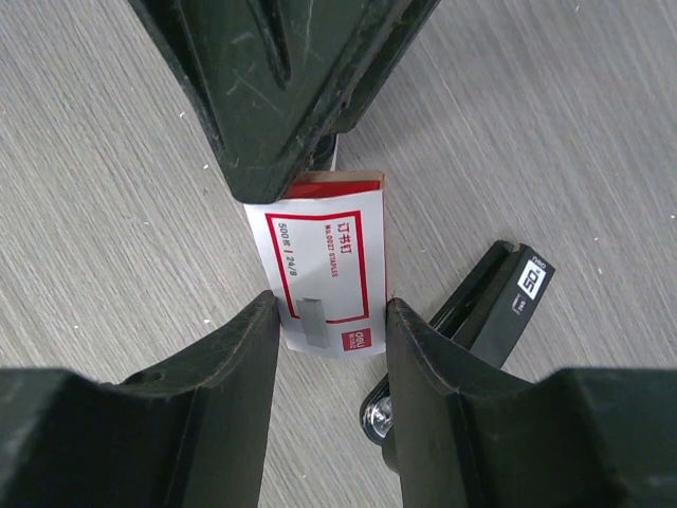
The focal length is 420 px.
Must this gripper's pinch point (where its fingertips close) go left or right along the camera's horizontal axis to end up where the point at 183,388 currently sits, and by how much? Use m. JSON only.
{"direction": "left", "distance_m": 0.022}

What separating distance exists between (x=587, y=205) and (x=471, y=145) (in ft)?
0.293

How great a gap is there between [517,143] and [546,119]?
2.6 centimetres

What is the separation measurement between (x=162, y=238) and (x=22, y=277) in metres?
0.085

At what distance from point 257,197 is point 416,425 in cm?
6.4

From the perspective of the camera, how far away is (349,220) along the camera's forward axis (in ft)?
0.374

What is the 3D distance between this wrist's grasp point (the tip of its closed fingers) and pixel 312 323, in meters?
0.014

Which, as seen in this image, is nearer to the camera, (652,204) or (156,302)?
(156,302)

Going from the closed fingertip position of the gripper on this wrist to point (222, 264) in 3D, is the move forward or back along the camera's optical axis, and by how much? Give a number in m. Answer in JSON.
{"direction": "forward", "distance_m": 0.106}

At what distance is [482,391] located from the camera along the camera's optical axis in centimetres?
6.6

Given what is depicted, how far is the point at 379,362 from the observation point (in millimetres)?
265

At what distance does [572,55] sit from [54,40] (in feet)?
1.068

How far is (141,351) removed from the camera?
252 mm

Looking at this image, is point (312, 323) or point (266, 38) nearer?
point (266, 38)

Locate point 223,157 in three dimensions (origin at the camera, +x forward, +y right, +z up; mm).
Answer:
(100, -28, 23)

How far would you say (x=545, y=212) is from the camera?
10.71 inches

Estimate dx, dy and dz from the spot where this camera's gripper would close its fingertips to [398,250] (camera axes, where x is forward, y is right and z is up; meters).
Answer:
(0.115, 0.040, 0.020)

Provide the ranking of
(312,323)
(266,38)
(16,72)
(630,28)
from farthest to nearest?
(630,28) > (16,72) > (312,323) > (266,38)

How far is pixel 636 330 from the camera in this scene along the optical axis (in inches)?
10.99

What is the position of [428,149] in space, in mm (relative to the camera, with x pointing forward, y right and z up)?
(264, 57, 66)

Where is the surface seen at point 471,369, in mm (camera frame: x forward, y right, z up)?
(80, 25, -23)

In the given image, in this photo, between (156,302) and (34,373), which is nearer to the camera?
(34,373)

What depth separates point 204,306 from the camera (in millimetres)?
255

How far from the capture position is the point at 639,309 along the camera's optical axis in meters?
0.279

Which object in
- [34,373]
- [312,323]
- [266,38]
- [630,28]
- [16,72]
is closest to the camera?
[34,373]

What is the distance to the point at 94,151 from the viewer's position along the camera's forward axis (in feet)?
0.812
